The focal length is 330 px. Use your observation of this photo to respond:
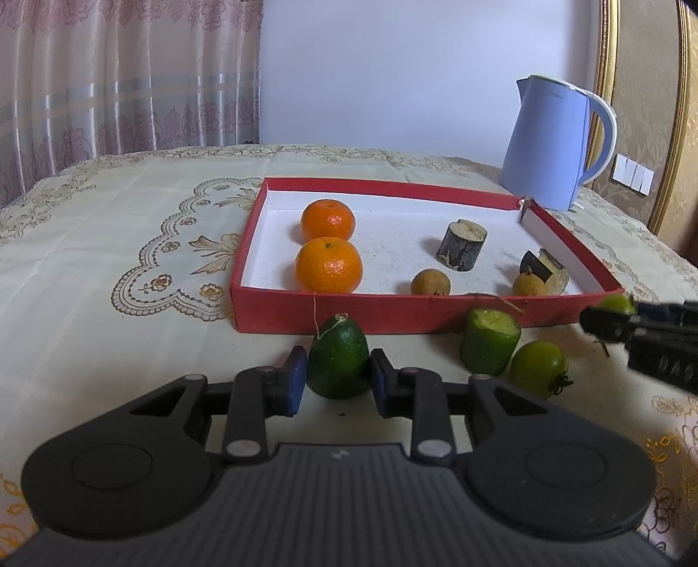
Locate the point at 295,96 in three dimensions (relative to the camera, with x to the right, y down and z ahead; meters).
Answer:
(-0.175, -0.707, 1.131)

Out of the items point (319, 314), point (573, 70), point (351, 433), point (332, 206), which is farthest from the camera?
point (573, 70)

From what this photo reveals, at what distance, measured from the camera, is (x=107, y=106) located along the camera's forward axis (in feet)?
2.088

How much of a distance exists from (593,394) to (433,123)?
110.0cm

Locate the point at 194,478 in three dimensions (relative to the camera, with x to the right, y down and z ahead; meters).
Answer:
(-0.027, 0.038, 0.048)

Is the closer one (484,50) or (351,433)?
(351,433)

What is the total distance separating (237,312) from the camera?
175 millimetres

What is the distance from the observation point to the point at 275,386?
0.100 m

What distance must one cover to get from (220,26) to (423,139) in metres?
0.867

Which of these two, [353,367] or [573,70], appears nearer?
[353,367]

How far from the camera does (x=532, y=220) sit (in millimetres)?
346

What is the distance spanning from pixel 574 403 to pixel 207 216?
354 millimetres

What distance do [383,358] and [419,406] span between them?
52 millimetres

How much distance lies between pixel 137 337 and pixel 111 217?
21.5 cm

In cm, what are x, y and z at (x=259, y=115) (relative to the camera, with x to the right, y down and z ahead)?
(-33.9, -67.2, 121.2)

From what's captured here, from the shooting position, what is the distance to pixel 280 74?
1.094 metres

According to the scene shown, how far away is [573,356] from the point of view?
18.6cm

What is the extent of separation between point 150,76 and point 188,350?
928 millimetres

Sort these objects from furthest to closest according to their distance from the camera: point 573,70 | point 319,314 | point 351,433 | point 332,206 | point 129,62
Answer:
point 573,70 > point 129,62 > point 332,206 > point 319,314 > point 351,433

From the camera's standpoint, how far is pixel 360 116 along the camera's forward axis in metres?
1.107

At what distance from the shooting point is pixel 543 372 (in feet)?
0.469

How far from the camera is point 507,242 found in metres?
0.322

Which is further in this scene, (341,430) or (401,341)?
(401,341)
